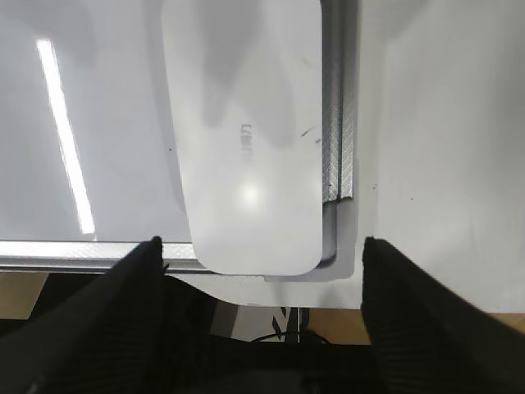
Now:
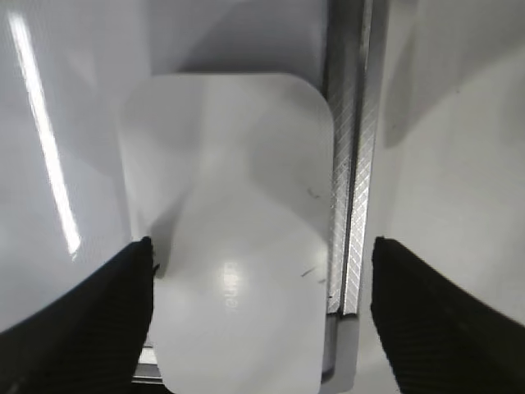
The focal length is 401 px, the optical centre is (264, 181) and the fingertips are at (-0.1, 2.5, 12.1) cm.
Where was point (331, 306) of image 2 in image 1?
[330, 193]
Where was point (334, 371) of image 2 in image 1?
[336, 256]
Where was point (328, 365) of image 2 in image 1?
[330, 251]
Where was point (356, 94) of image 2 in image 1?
out of view
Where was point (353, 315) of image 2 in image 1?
[349, 198]
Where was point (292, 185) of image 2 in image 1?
[290, 55]
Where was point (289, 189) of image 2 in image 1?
[289, 58]
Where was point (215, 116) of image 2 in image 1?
out of view
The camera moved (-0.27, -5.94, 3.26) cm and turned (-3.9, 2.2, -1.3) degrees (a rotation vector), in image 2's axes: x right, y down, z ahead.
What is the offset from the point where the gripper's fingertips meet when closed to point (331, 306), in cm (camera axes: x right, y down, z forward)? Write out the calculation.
In image 1: (330, 193)
Lens distortion: small
Corrected for the turn = (330, 193) rotated by (3.9, -2.2, 1.3) degrees = (314, 167)
Disparity in y = 167 - 306 = -139 px
Pixels from centre = 167 - 181 = -14 px
Depth = (focal length × move down - pixels from centre × move ahead) / disparity = (401 × (-5.94) - (-14) × 3.26) / (-139) = (-2381.94 - (-45.64)) / (-139) = -2336.3 / (-139) = 16.8 cm
Right of the camera = (x - centre x) × depth / focal length = (331 - 264) × 16.8 / 401 = 2.8 cm
Down from the camera = (y - centre y) × depth / focal length = (306 - 181) × 16.8 / 401 = 5.2 cm
Offset = (right, down, depth) - fingertips = (2.8, 5.2, 16.8) - (-0.1, 2.5, 12.1) = (2.9, 2.7, 4.7) cm
Would closing now pinch that exact spot? no
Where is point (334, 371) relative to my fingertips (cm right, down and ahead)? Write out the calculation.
In image 1: (336, 256)
Lens distortion: small
Corrected for the turn = (336, 256) rotated by (3.9, -2.2, 1.3) degrees = (318, 229)
Disparity in y = 229 - 371 = -142 px
Pixels from centre = 229 - 181 = 48 px
Depth = (focal length × move down - pixels from centre × move ahead) / disparity = (401 × (-5.94) - 48 × 3.26) / (-142) = (-2381.94 - 156.48) / (-142) = -2538.42 / (-142) = 17.9 cm
Right of the camera = (x - centre x) × depth / focal length = (334 - 264) × 17.9 / 401 = 3.1 cm
Down from the camera = (y - centre y) × depth / focal length = (371 - 181) × 17.9 / 401 = 8.5 cm
Offset = (right, down, depth) - fingertips = (3.1, 8.5, 17.9) - (-0.1, 2.5, 12.1) = (3.2, 6.0, 5.8) cm
Would closing now pinch that exact spot? no
